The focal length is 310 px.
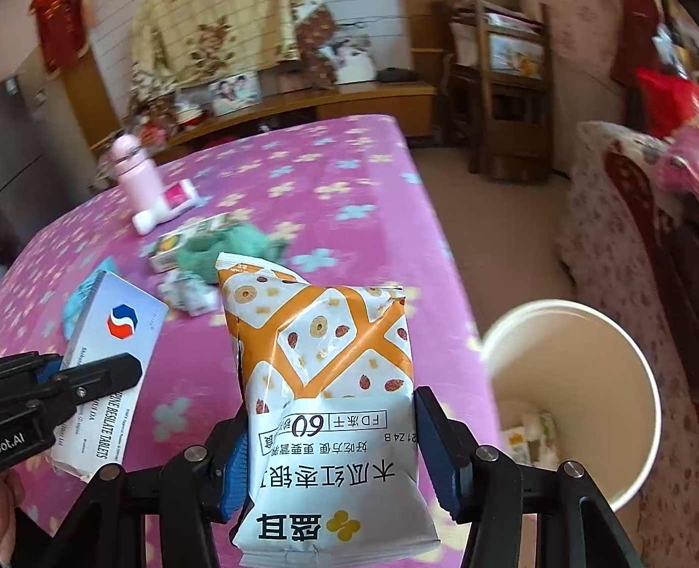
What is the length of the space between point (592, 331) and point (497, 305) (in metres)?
0.482

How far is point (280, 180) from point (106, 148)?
1.568 meters

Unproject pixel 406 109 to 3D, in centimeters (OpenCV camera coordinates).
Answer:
(26.5, -80.8, 124.2)

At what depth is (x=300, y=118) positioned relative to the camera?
4.445 ft

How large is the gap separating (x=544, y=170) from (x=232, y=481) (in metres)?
1.561

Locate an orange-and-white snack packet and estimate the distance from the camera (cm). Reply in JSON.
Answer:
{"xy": [326, 395], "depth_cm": 9.7}

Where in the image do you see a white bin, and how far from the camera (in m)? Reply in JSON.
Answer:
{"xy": [576, 380], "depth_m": 0.357}

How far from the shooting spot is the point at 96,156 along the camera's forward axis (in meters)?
1.444

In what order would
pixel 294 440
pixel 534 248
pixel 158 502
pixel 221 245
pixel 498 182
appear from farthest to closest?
1. pixel 498 182
2. pixel 534 248
3. pixel 221 245
4. pixel 294 440
5. pixel 158 502

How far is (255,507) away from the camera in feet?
0.239

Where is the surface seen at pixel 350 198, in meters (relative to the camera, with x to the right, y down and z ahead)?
(0.002, -0.110, 0.385)

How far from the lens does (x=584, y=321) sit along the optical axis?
1.018ft

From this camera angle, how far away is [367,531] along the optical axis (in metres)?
0.070

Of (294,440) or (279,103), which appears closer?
(294,440)

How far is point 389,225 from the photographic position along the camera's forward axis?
13.06 inches

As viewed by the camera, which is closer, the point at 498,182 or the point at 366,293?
the point at 366,293

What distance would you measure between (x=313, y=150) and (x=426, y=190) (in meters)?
0.812

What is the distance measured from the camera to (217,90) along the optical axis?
126.5 centimetres

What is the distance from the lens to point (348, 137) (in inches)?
22.46
